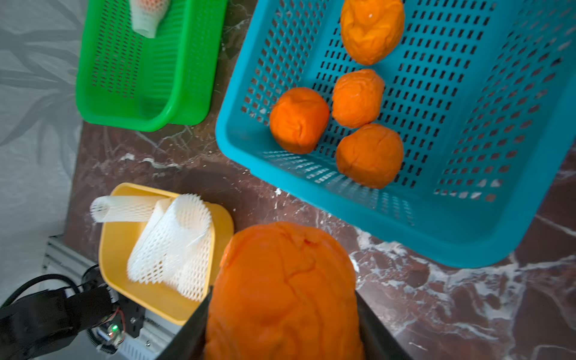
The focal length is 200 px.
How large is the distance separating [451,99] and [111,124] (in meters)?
0.47

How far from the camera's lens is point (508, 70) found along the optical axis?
0.18 m

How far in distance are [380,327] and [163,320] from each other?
1.446 ft

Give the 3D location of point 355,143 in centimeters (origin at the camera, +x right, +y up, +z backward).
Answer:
(7.6, 3.6, -20.8)

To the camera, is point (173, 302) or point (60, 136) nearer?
point (173, 302)

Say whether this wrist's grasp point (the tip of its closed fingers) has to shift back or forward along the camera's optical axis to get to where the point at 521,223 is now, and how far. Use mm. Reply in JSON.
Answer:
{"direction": "forward", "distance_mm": 32}

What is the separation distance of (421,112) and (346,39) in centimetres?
11.9

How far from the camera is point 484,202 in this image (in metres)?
0.15

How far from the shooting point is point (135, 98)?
0.43 m

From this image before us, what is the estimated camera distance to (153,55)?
1.417 feet

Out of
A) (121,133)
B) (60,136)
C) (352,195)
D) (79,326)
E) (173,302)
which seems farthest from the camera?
(60,136)

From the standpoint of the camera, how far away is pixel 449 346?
8.54 inches

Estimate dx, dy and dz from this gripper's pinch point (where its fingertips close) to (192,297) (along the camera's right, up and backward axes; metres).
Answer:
(-0.128, -0.106, -0.198)

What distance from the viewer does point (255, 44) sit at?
0.713 feet

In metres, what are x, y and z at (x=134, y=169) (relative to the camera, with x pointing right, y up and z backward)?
(-0.315, 0.024, -0.437)

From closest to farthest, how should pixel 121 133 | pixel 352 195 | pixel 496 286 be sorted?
pixel 352 195
pixel 496 286
pixel 121 133

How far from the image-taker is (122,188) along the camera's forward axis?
0.34m

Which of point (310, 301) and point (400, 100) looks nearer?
point (310, 301)

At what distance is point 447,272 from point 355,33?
26.5 cm

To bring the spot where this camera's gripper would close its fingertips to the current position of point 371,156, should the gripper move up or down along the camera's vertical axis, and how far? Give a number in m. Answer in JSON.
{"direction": "up", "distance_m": 0.073}

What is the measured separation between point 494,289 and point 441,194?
10.6 cm

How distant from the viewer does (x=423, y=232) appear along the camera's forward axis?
0.495 ft

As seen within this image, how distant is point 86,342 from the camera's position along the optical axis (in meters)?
0.45

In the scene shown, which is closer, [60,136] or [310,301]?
[310,301]

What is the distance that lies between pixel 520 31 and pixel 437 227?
19.1 cm

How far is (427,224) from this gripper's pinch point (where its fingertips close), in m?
0.14

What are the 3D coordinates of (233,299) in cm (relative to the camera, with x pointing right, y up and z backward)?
(-1.6, -3.6, -6.7)
